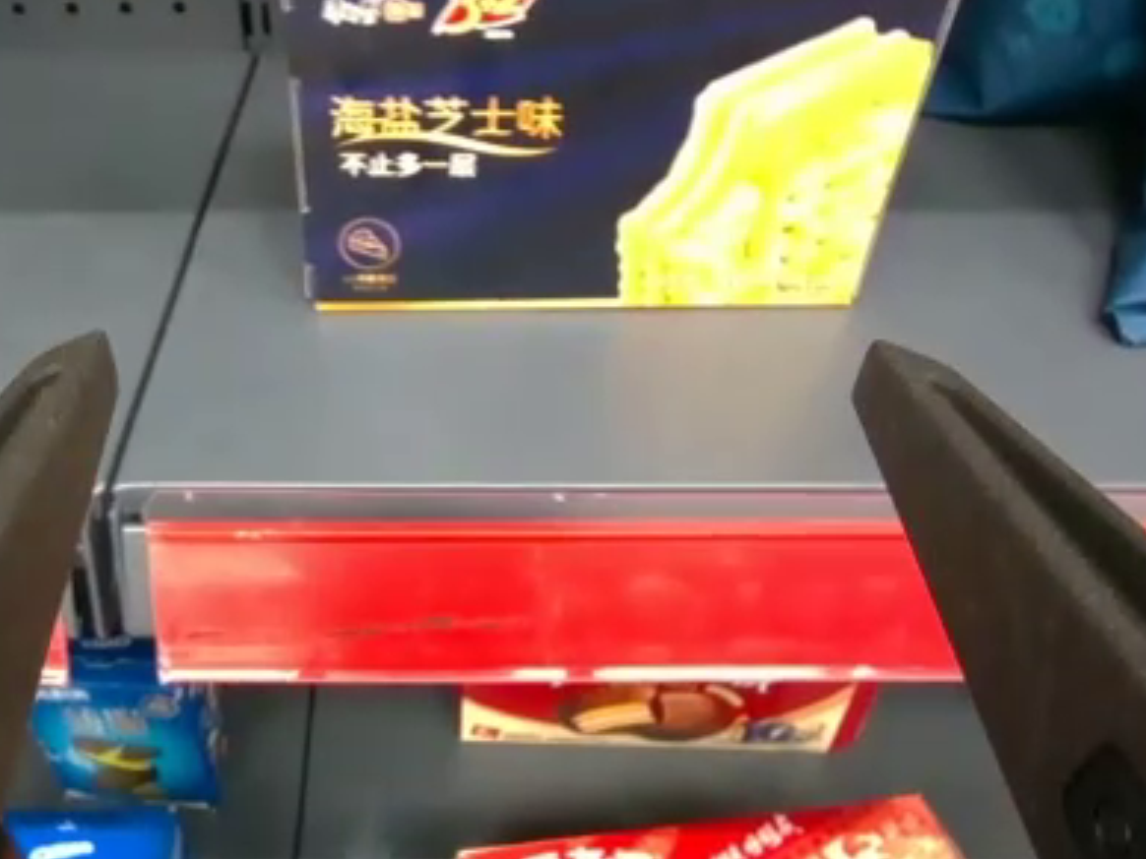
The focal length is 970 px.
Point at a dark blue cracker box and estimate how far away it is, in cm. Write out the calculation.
Position in the image: (609, 78)
Edges: (295, 106), (921, 100)
Span in pixels = sqrt((921 - 295)^2 + (106 - 100)^2) = 626 px
Actual span ≈ 16.4 cm
Distance = focal length * actual span / span in pixels = 970 * 16.4 / 626 = 25.4 cm
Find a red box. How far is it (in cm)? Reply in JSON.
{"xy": [858, 857], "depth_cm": 47.1}
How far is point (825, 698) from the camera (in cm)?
60.3
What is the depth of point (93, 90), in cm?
42.7
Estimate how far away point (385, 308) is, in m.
0.292
